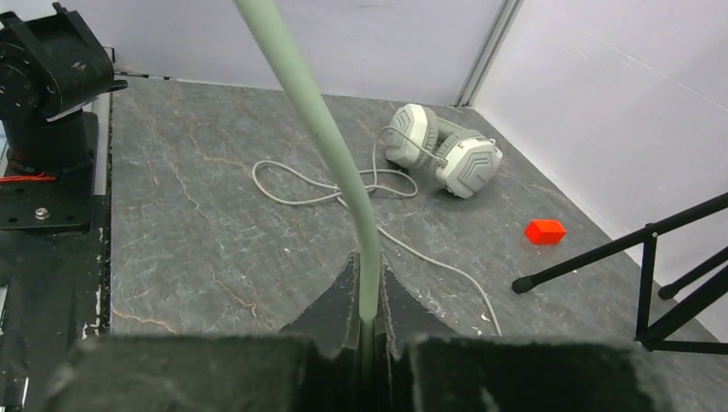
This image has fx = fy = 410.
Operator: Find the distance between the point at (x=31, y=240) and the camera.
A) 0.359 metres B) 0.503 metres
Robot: A) 0.359 metres
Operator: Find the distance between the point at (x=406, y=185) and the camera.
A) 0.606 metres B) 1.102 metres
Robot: A) 0.606 metres
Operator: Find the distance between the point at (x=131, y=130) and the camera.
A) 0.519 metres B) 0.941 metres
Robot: A) 0.519 metres
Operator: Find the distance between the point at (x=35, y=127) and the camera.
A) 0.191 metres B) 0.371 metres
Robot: B) 0.371 metres
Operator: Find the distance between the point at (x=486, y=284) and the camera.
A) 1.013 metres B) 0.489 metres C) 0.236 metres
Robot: B) 0.489 metres
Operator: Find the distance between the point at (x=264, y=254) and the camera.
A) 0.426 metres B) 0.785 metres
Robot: A) 0.426 metres
